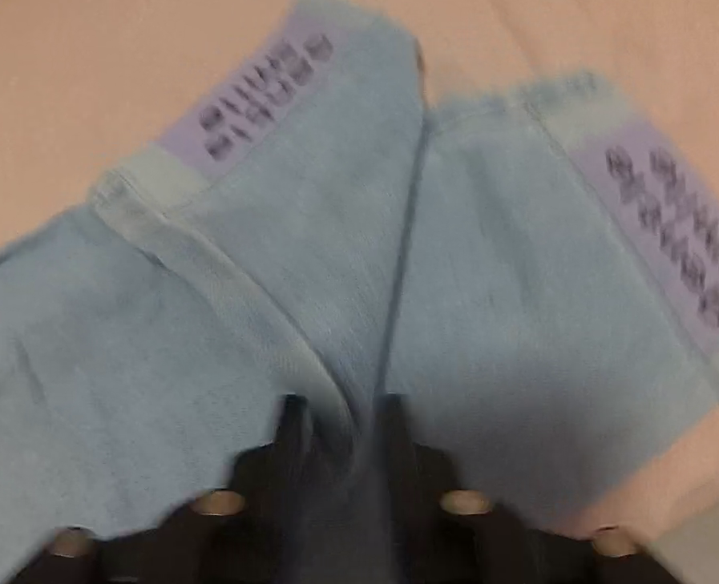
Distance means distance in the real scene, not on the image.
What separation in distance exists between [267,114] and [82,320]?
4.12 inches

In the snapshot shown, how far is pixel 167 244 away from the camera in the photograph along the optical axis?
159 millimetres

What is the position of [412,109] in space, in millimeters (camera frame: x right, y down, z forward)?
(20, -68, 177)

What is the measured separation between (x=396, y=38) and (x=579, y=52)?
8.3cm

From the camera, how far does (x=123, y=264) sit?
166 millimetres

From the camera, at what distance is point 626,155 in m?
0.159

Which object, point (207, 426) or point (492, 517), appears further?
point (207, 426)

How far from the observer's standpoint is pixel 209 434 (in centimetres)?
13.9

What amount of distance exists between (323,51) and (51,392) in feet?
0.572

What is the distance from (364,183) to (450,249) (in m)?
0.036

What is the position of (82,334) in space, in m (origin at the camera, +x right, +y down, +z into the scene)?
(-0.098, 0.015, 0.157)

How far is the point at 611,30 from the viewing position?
0.643 ft

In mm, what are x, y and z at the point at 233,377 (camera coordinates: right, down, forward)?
(-38, 26, 145)

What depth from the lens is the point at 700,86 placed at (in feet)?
0.578

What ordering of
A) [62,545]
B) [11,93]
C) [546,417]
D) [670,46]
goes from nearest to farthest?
[62,545] → [546,417] → [670,46] → [11,93]

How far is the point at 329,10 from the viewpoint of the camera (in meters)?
0.213

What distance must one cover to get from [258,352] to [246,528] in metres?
0.071

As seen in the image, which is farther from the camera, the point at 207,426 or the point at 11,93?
the point at 11,93

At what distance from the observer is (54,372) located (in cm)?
15.3

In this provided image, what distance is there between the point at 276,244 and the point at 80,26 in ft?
0.909

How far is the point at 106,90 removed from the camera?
0.227 m

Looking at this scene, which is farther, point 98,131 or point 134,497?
point 98,131

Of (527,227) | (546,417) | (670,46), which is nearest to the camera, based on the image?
(546,417)
